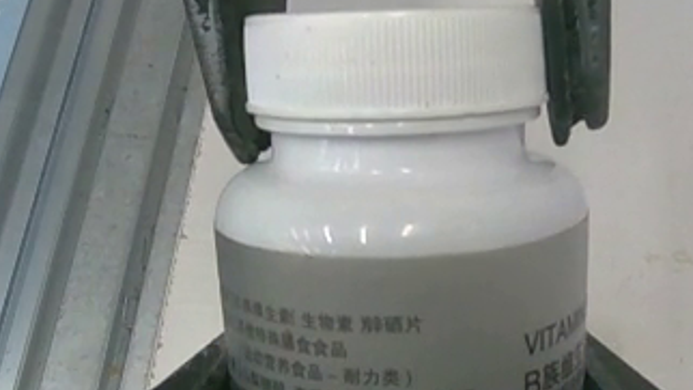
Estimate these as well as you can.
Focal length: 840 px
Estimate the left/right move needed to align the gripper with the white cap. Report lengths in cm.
left by 0.8 centimetres
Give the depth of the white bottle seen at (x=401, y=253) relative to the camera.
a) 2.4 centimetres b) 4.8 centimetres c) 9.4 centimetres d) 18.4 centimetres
c
